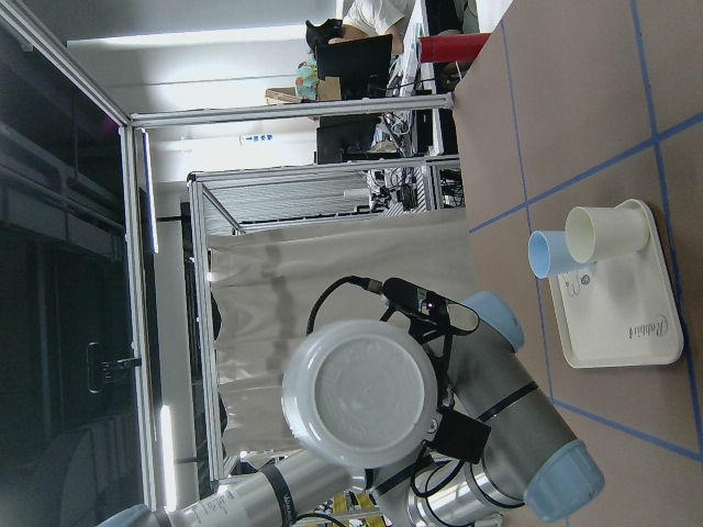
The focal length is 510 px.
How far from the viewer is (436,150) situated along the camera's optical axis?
209.7cm

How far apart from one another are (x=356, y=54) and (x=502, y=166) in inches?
48.47

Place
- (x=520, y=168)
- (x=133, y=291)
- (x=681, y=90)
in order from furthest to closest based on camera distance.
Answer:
(x=133, y=291), (x=520, y=168), (x=681, y=90)

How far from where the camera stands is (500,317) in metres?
0.518

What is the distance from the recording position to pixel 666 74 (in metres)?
0.612

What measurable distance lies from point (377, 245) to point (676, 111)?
4.688 feet

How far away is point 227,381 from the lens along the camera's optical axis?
1.928 m

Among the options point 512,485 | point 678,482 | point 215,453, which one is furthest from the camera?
point 215,453

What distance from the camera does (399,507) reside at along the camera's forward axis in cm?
62.5

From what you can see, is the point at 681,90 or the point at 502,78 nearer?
the point at 681,90

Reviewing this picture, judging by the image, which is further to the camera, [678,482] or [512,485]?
[678,482]

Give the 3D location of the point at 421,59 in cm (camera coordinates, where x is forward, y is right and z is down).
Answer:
(132.0, 17.8, -52.6)

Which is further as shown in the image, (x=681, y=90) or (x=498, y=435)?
(x=681, y=90)

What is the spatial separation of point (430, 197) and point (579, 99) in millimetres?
1267

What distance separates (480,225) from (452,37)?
48.8 centimetres

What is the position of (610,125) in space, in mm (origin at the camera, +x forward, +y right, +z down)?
(733, 372, -197)

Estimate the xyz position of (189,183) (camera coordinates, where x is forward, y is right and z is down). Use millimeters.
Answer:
(2029, -652, -312)

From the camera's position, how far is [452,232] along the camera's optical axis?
202.4cm

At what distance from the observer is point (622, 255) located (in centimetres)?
68.2

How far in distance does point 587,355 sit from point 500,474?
45.4 centimetres

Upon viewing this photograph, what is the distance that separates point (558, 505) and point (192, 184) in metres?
1.845

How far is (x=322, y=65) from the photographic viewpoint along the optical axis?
2143mm

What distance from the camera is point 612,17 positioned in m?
0.704
